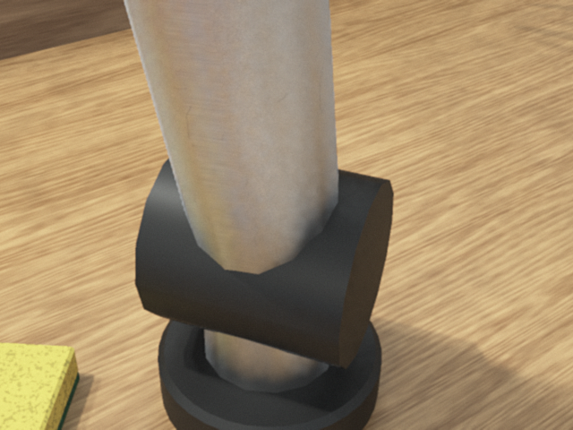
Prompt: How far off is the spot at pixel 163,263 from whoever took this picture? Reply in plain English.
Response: In this image, the depth of the spot at pixel 163,263 is roughly 0.401 m.

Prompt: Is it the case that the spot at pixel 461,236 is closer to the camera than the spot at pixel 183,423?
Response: nope

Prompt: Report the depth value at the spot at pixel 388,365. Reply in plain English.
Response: The distance from the camera to the spot at pixel 388,365 is 0.510 m.

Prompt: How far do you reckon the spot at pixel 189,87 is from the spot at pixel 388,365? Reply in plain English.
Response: The distance of the spot at pixel 189,87 from the spot at pixel 388,365 is about 0.276 m.

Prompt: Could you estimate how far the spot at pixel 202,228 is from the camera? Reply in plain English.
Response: The z-distance from the camera to the spot at pixel 202,228 is 0.375 m.

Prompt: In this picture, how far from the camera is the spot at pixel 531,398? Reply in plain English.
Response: Relative to the camera, the spot at pixel 531,398 sits at a depth of 0.490 m.

